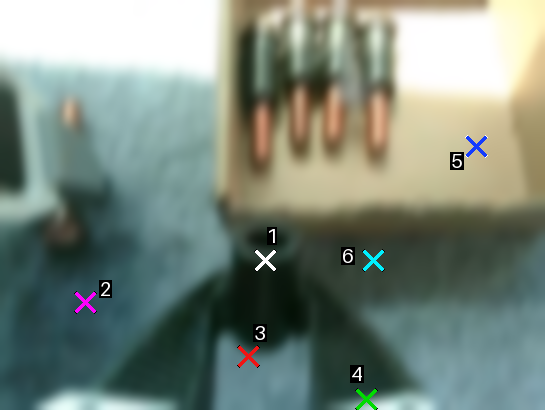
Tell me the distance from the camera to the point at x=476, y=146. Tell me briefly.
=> Close to 0.199m.
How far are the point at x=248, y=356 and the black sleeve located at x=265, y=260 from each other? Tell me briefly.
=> My estimate is 0.082m.
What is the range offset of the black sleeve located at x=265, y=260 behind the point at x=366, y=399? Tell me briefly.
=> Around 0.023m, I think.
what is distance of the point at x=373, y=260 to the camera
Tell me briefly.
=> Approximately 0.181m.
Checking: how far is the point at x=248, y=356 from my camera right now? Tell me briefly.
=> That's 0.168m.
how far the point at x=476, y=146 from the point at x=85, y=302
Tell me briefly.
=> About 0.196m.
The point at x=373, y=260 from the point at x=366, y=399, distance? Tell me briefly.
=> Roughly 0.107m.
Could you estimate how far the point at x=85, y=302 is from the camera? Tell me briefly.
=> It's 0.173m away.
